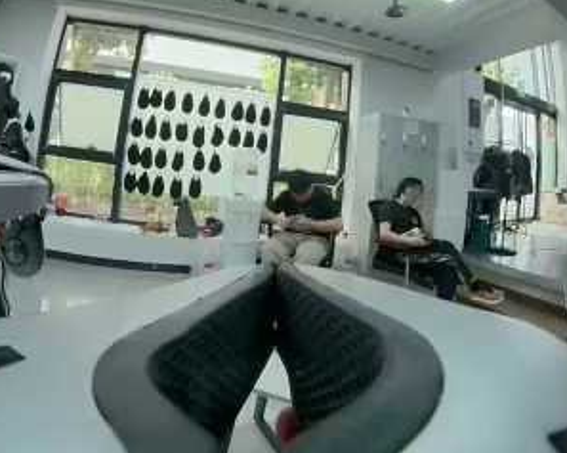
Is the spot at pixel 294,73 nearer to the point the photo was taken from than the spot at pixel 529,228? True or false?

True.

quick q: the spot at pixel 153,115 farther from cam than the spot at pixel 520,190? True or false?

False.

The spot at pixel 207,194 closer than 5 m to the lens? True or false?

True.

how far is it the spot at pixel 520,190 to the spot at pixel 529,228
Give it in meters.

1.1 m.

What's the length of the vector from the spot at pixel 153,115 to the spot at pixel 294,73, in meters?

1.8 m.

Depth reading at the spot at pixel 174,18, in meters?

2.3 m.

